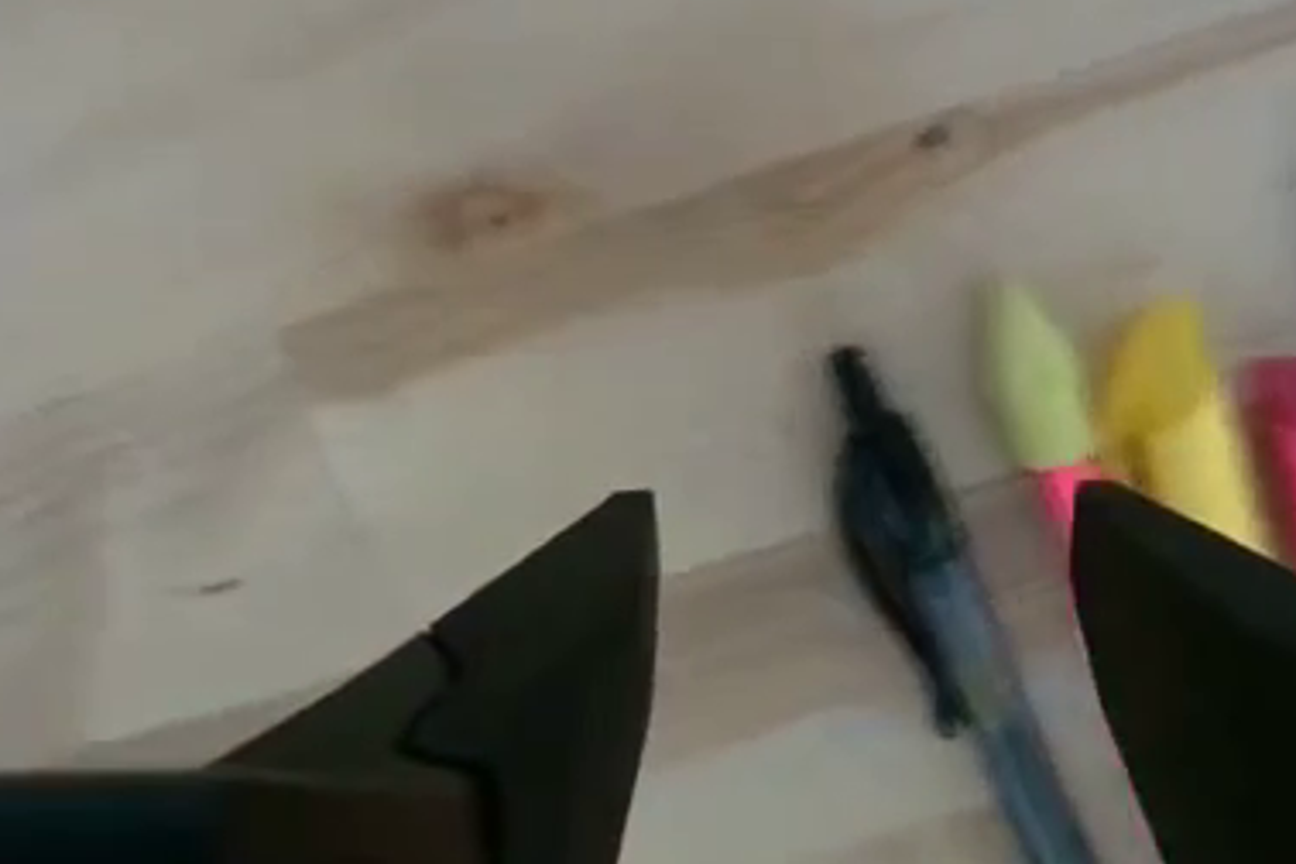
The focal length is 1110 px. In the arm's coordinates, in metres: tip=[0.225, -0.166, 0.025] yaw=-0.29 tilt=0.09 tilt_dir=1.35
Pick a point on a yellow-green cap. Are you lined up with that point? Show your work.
Yellow-green cap: at (1037, 372)
Going straight down, the gripper lands at: (830, 381)
Offset right in the picture ≈ 0.028 m
Offset up in the picture ≈ 0.002 m
Picture right, in the arm's axes = (cos(yaw), sin(yaw)) = (cos(-0.29), sin(-0.29)) = (0.958, -0.286)
Picture up, in the arm's axes = (-sin(yaw), cos(yaw)) = (0.286, 0.958)
Move = offset right × picture right + offset up × picture up = 0.028 × (0.958, -0.286) + 0.002 × (0.286, 0.958) = (0.027, -0.006) m
Target = tip + move = (0.225, -0.166) + (0.027, -0.006) = (0.252, -0.172) m
Distance to move = √(0.027² + (-0.006)²) = 0.028 m
Lined up (within 0.02 m)? 0.028 ≥ 0.02, so no
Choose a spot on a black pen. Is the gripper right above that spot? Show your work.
Black pen: at (985, 677)
Going straight down, the gripper lands at: (830, 381)
Offset right in the picture ≈ 0.022 m
Offset up in the picture ≈ -0.042 m
Picture right, in the arm's axes = (cos(yaw), sin(yaw)) = (cos(-0.29), sin(-0.29)) = (0.958, -0.286)
Picture up, in the arm's axes = (-sin(yaw), cos(yaw)) = (0.286, 0.958)
Move = offset right × picture right + offset up × picture up = 0.022 × (0.958, -0.286) + (-0.042) × (0.286, 0.958) = (0.009, -0.047) m
Target = tip + move = (0.225, -0.166) + (0.009, -0.047) = (0.234, -0.213) m
Distance to move = √(0.009² + (-0.047)²) = 0.048 m
Lined up (within 0.02 m)? 0.048 ≥ 0.02, so no
